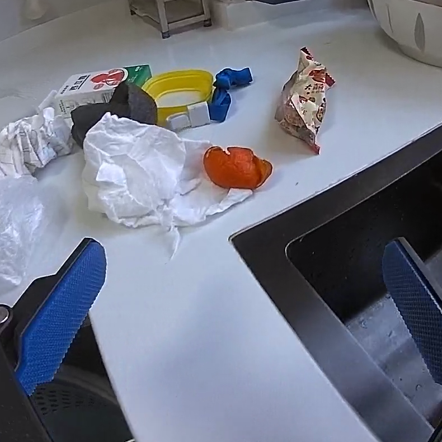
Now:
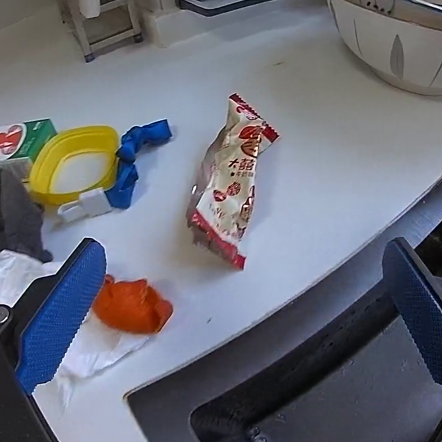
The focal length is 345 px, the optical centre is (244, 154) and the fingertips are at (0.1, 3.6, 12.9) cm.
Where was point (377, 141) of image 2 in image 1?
[408, 91]
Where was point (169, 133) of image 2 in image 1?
[250, 78]
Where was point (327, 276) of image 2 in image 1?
[378, 162]
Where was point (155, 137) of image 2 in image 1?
[240, 78]
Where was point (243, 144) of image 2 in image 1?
[313, 77]
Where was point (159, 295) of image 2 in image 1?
[261, 160]
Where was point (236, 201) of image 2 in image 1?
[315, 104]
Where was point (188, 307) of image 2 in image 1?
[280, 175]
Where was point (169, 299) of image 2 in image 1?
[270, 162]
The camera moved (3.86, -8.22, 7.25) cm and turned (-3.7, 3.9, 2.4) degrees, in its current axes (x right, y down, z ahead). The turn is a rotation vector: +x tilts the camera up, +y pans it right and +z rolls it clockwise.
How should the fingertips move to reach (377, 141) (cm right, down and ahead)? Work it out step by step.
Same point in image 1: (408, 91)
Lens distortion: too large to triangulate
Depth by eye ≈ 25.6 cm
Right of the camera ≈ 10.5 cm
Down from the camera ≈ -1.0 cm
From the fingertips = (right, down, depth) − fingertips = (10.5, -1.0, 25.6) − (0.1, 3.6, 12.9) = (10.4, -4.6, 12.7) cm
If I closed now, would that point be between the fingertips? no
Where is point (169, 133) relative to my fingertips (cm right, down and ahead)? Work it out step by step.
Same point in image 1: (250, 78)
Lens distortion: small
Corrected for the turn = (250, 78) rotated by (3.7, -3.9, -2.4) degrees = (223, 54)
Disparity in y = 54 − 133 = -79 px
Pixels from centre = 54 − 154 = -100 px
Depth = (focal length × move down − pixels from centre × move ahead) ÷ disparity = (345 × (-8.22) − (-100) × 7.25) ÷ (-79) = (-2835.9 − (-725)) ÷ (-79) = -2110.9 ÷ (-79) = 26.7 cm
Right of the camera = (x − centre x) × depth ÷ focal length = (169 − 244) × 26.7 ÷ 345 = -5.8 cm
Down from the camera = (y − centre y) × depth ÷ focal length = (133 − 154) × 26.7 ÷ 345 = -1.6 cm
From the fingertips = (right, down, depth) − fingertips = (-5.8, -1.6, 26.7) − (0.1, 3.6, 12.9) = (-5.9, -5.2, 13.8) cm
If I closed now, would that point be between the fingertips? no
